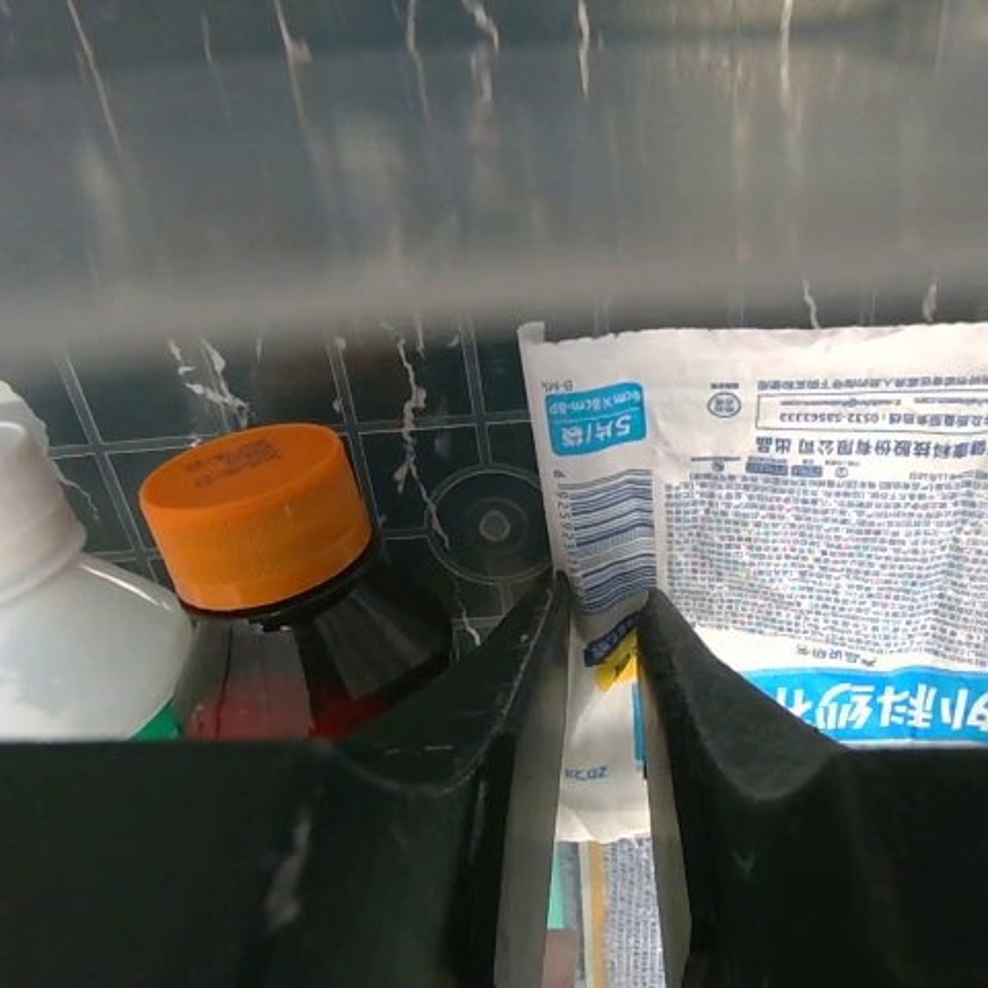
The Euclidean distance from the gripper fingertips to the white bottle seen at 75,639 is 0.084 m.
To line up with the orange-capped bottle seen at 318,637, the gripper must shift left.
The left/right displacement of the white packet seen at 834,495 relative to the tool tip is 0.037 m right.
